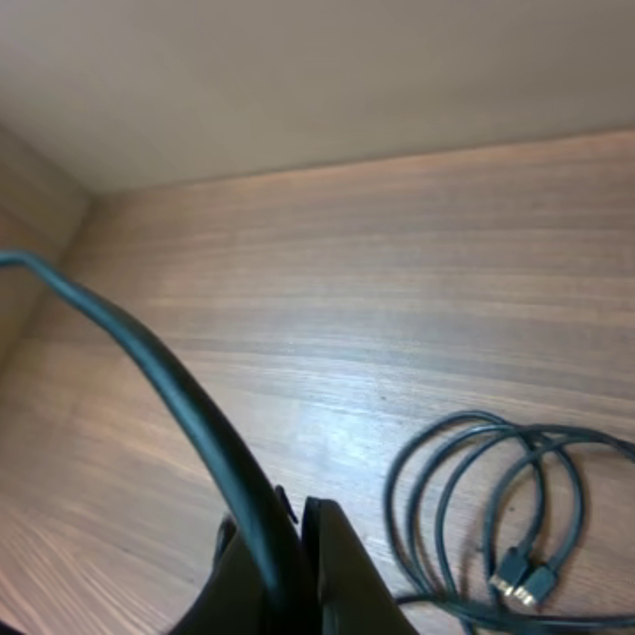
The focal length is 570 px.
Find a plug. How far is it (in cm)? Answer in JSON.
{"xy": [531, 593], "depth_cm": 35.5}
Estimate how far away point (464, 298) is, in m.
0.488
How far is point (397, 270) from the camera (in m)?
0.544
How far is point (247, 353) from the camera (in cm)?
61.1
